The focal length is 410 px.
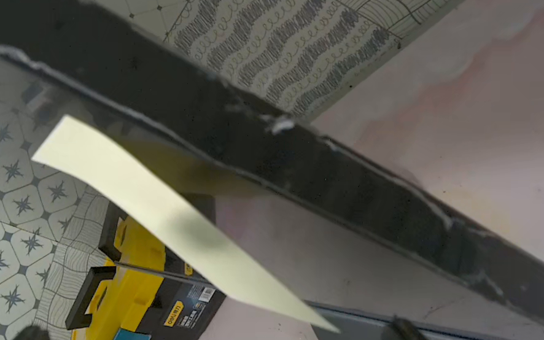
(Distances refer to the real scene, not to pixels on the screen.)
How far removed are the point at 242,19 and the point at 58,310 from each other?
0.776m

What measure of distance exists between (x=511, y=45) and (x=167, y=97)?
45.8 centimetres

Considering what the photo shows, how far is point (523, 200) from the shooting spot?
0.394 m

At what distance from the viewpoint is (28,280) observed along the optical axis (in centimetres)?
91.8

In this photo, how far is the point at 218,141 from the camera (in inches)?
2.93

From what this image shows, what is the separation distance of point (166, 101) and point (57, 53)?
19 mm

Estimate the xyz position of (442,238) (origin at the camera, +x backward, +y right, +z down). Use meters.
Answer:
(-0.109, 0.040, 0.014)

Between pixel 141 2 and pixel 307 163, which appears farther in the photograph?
pixel 141 2

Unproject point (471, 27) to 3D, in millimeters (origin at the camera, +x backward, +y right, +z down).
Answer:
(-481, 218, -150)

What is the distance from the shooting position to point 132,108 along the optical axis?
0.065 metres

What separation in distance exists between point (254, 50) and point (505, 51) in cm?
30.5

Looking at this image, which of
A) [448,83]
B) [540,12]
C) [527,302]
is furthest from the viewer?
[448,83]

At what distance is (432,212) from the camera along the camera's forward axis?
0.350 ft

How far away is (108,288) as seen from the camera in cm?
72.9

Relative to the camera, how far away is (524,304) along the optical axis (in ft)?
0.419

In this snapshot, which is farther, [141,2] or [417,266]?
[141,2]

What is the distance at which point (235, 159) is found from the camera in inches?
3.01

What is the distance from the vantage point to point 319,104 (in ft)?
2.280

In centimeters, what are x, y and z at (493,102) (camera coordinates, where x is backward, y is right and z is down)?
(-43.7, 21.3, -6.5)

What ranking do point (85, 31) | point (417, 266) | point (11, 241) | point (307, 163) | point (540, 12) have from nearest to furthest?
point (85, 31)
point (307, 163)
point (417, 266)
point (540, 12)
point (11, 241)

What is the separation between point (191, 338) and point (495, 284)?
0.728 metres

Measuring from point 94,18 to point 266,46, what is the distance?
54.7 cm

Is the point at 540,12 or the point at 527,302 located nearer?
the point at 527,302
